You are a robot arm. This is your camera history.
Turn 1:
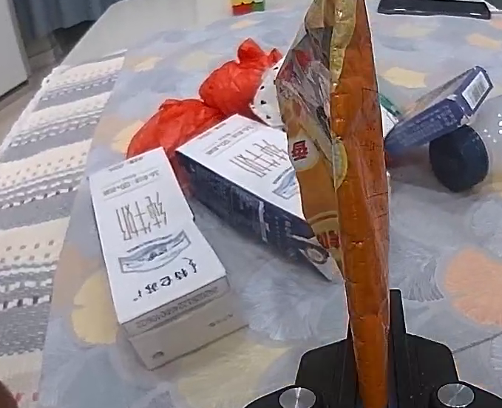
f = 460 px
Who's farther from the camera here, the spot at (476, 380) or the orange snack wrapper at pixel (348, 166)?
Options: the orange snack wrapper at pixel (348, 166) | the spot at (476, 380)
the spot at (476, 380)
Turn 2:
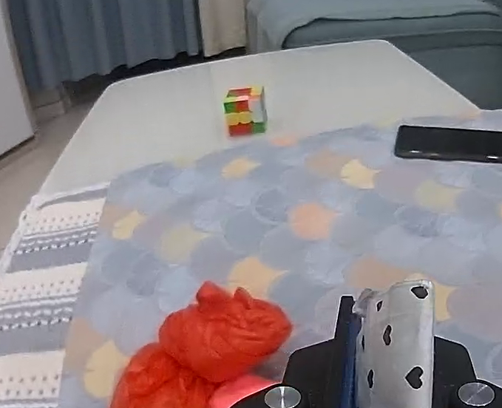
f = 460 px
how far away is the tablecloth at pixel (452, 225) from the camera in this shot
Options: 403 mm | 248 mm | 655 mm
403 mm
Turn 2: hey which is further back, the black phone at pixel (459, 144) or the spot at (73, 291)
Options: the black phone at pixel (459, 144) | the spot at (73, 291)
the black phone at pixel (459, 144)
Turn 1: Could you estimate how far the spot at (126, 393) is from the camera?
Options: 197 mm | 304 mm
197 mm
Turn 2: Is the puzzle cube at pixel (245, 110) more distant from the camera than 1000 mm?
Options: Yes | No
No
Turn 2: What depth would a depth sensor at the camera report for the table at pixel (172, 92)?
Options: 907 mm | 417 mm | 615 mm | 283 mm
907 mm
